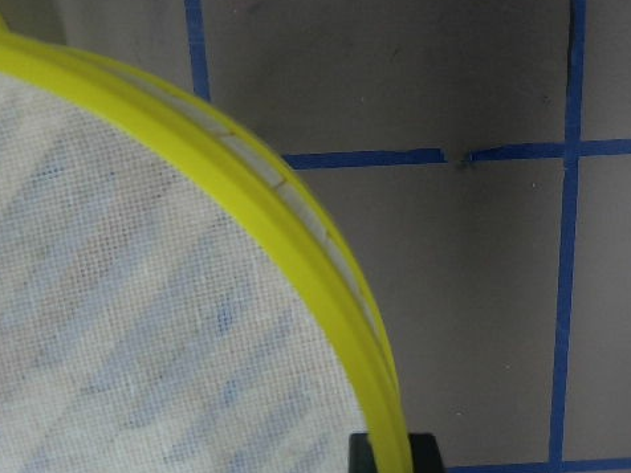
Q1. which one closer to camera, pixel (564, 114) or pixel (56, 382)? Return JSON.
A1. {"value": "pixel (56, 382)"}

Q2. What's the camera's distance to pixel (548, 366)? Answer in millimetres. Return JSON.
A2. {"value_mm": 433}

Q3. please estimate depth for pixel (587, 301)
Answer in millimetres. Return JSON.
A3. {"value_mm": 420}

